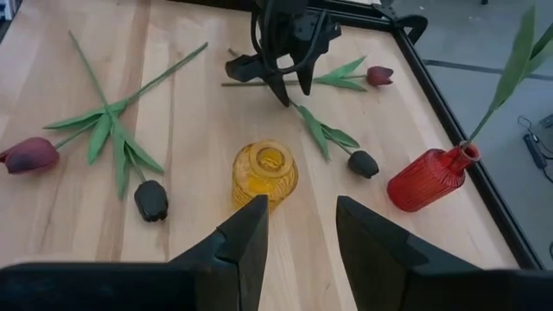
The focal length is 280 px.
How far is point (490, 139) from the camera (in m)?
1.964
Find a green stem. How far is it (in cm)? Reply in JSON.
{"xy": [87, 126], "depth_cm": 35.1}
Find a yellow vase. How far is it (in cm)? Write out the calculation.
Position in the image: (263, 167)
Edge pixels: (232, 175), (297, 175)
Apparent size = 297 - 232 = 65 px
True size ≈ 6.8 cm
Distance from the camera = focal length · true size / apparent size = 280 · 6.8 / 65 = 29.3 cm
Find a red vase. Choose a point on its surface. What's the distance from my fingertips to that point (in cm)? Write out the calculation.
Where the fingertips would meet: at (305, 204), depth ≈ 10.9 cm
Red vase: at (433, 176), depth ≈ 35.6 cm
Ahead = object depth - fingertip depth = 35.6 - 10.9 = 24.7 cm
Right of the fingertips ≈ 18.8 cm
Down from the fingertips ≈ 0.7 cm
Total distance = √(ahead² + right² + down²) = √(24.7² + 18.8² + 0.7²) = 31.0 cm
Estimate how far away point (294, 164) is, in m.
0.296
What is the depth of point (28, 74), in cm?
37.5
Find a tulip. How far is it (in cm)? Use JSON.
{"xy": [378, 73], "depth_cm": 53.1}
